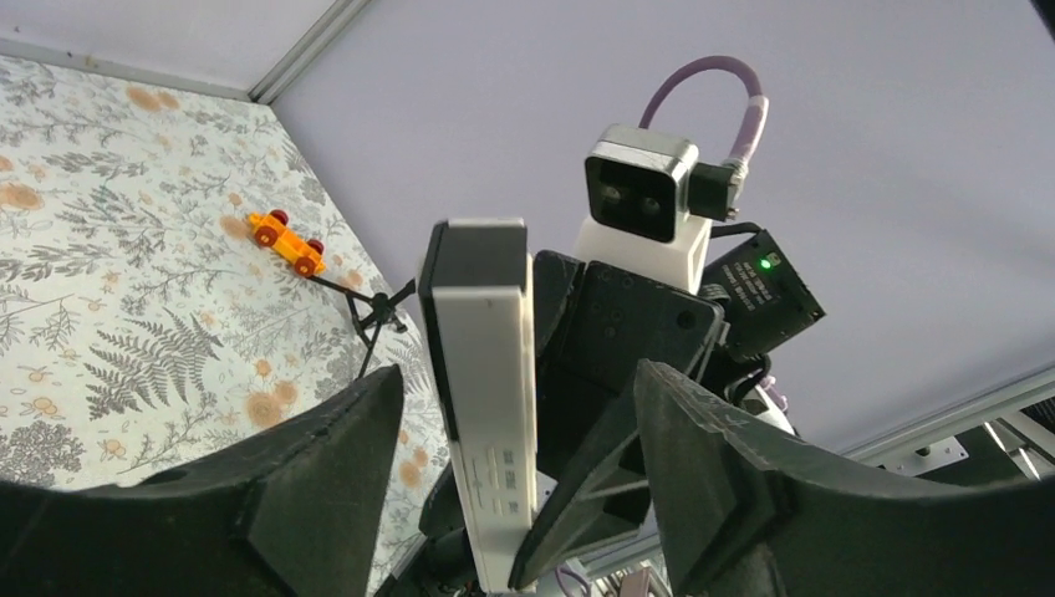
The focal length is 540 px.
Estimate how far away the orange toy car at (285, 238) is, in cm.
70.6
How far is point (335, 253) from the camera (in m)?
0.860
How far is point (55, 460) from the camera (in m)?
0.414
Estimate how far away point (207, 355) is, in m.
0.572
